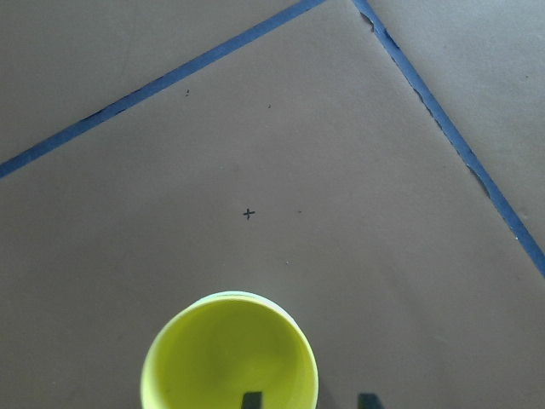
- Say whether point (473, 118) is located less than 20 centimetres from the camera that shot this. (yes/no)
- no
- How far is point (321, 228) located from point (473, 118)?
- around 14.7 centimetres
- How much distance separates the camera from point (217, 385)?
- around 23.1 centimetres
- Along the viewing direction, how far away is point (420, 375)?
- around 27.2 centimetres
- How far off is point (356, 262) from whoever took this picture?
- around 28.4 centimetres
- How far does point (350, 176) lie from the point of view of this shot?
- around 29.5 centimetres
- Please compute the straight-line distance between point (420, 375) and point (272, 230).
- around 14.4 centimetres
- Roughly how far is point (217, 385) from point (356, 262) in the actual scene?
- around 12.5 centimetres
